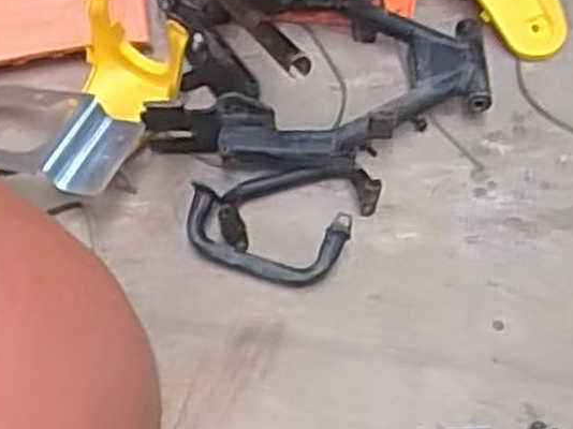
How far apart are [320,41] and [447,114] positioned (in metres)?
0.171

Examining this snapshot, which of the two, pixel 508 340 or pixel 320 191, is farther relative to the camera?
pixel 320 191

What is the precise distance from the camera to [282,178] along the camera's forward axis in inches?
32.16

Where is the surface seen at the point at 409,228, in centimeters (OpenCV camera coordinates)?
(11.5, 1.3, 79.2)

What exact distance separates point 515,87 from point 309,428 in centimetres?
42.5

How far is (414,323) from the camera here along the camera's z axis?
741 mm

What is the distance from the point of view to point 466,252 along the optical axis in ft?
2.539

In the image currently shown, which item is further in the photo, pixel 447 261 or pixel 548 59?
pixel 548 59

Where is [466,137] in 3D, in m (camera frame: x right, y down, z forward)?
(0.181, -0.077, 0.855)

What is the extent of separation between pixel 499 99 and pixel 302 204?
0.786 ft

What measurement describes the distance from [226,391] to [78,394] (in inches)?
21.41

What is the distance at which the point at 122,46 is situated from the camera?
34.24 inches

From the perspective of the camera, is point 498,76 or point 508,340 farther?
point 498,76

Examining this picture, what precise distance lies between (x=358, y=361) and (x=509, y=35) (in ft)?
1.370

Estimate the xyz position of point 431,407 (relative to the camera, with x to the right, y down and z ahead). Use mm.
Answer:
(120, 158, 698)

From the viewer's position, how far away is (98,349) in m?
0.184

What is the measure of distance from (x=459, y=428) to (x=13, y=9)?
64.5 centimetres

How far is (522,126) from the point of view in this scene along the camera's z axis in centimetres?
86.4

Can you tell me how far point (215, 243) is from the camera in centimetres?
77.1

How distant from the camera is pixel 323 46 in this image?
0.931 m

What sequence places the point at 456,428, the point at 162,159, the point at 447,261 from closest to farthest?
1. the point at 456,428
2. the point at 447,261
3. the point at 162,159

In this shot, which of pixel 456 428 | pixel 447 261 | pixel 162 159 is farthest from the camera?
pixel 162 159

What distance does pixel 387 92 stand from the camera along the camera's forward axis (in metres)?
0.880
